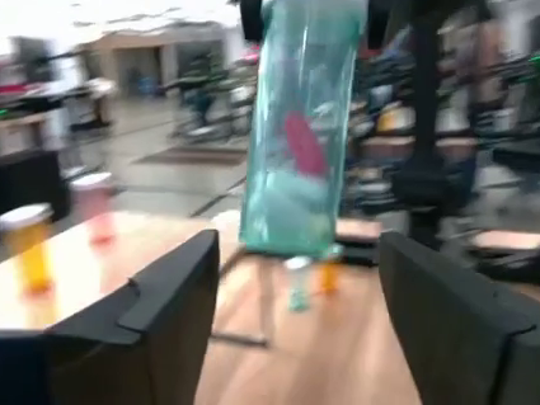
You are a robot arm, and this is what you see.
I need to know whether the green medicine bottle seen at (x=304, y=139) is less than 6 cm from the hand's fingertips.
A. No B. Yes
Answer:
B. Yes
